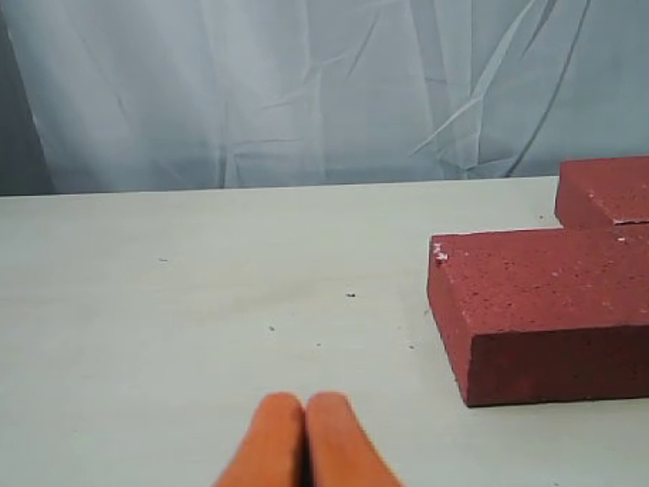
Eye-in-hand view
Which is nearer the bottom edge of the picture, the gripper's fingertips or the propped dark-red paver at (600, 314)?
the gripper's fingertips
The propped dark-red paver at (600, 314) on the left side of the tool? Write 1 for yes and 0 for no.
0
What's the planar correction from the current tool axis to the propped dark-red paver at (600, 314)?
166 mm right, then 91 mm down
